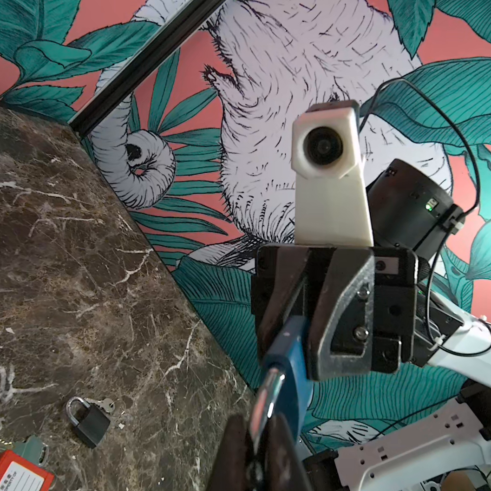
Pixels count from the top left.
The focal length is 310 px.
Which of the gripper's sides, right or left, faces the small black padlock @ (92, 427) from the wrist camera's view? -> left
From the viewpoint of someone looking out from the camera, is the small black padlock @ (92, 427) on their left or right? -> left
